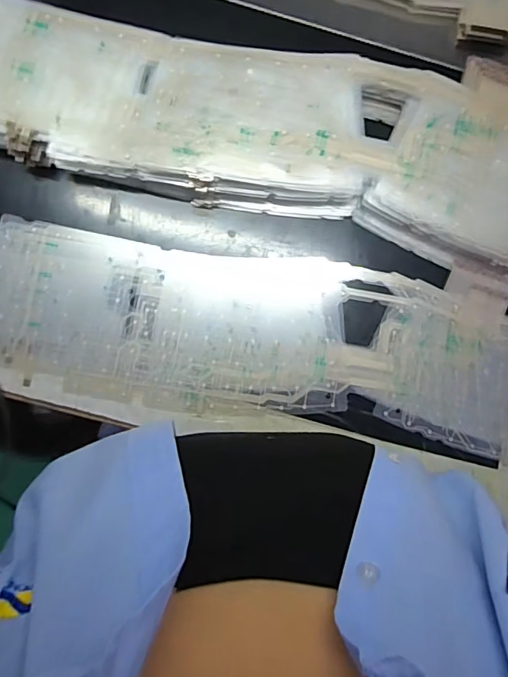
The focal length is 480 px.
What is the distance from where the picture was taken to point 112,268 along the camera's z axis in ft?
1.236

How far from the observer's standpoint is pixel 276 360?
0.378 metres

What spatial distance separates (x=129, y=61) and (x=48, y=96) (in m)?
0.064

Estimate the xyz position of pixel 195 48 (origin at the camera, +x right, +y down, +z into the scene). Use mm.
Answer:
(-44, -220, 351)

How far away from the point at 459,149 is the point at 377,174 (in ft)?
0.224

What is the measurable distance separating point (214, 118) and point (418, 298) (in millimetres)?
212

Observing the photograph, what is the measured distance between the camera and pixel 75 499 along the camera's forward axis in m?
0.269

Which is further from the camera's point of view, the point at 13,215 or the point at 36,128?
the point at 13,215

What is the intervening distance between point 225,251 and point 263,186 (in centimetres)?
6.1

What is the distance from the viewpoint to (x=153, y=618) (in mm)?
194

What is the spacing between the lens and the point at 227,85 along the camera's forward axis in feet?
1.132

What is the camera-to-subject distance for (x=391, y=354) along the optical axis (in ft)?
1.255

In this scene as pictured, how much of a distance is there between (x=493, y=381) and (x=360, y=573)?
0.217 m

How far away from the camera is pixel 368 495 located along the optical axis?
27.6 centimetres

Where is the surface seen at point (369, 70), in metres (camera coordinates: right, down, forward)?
(0.089, -0.207, 0.354)

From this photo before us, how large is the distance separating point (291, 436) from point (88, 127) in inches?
10.39

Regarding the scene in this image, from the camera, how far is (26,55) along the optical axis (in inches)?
13.59

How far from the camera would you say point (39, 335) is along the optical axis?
1.227 feet

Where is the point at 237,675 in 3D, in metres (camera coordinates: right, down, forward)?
(-0.007, 0.141, 0.211)

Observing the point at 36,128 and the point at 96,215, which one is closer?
the point at 36,128
